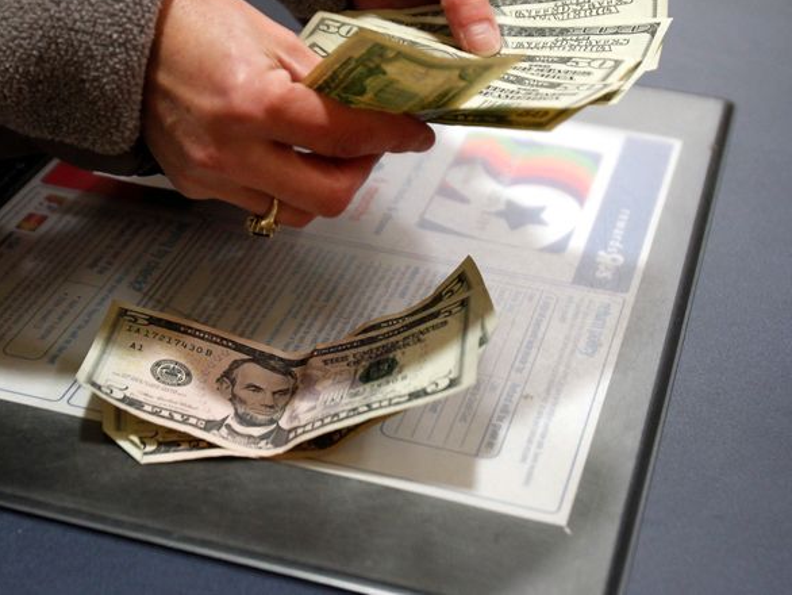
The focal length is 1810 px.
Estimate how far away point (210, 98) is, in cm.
64.5
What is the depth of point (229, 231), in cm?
76.8
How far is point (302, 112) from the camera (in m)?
0.640
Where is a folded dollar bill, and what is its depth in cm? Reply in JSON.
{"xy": [280, 384], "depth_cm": 66.9}
